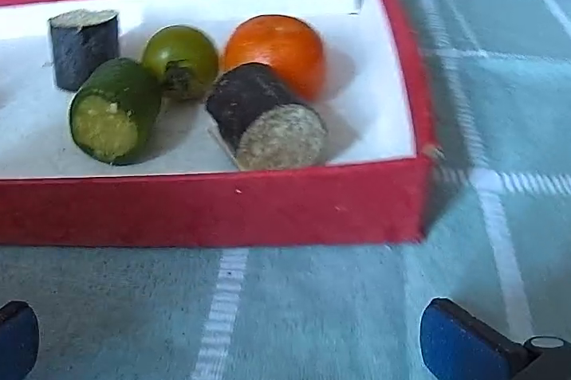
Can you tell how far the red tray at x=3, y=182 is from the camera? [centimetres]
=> The red tray at x=3, y=182 appears at a camera distance of 17.6 centimetres.
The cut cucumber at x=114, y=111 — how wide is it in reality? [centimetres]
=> For the cut cucumber at x=114, y=111, the width is 3.3 centimetres.
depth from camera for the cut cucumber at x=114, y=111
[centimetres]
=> The cut cucumber at x=114, y=111 sits 22.2 centimetres from the camera.
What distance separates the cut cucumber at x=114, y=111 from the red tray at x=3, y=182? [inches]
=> The distance separating the cut cucumber at x=114, y=111 and the red tray at x=3, y=182 is roughly 2.3 inches.
